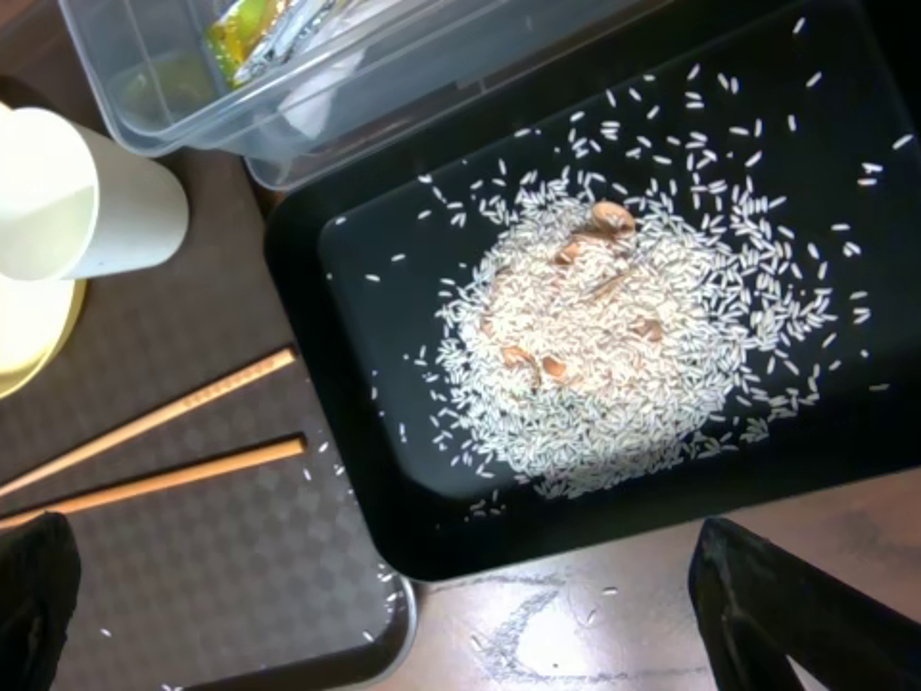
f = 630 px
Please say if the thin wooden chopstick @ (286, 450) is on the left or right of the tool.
left
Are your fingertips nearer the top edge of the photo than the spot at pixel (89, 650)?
yes
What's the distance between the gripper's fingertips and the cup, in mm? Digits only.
267
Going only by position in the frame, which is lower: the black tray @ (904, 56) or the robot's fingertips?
the robot's fingertips
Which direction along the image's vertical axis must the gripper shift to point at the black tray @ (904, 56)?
up
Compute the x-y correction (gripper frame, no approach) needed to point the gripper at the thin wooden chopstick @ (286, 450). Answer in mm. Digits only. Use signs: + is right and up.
[-49, -119]
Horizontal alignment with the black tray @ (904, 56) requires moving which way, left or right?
right
